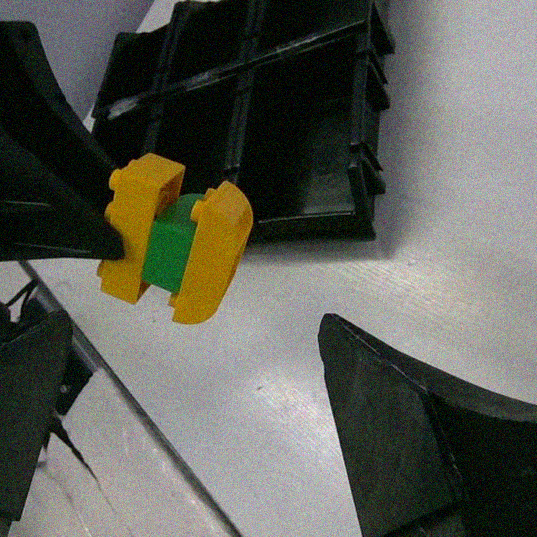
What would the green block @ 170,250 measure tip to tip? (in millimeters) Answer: 41
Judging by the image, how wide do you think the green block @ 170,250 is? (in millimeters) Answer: 18
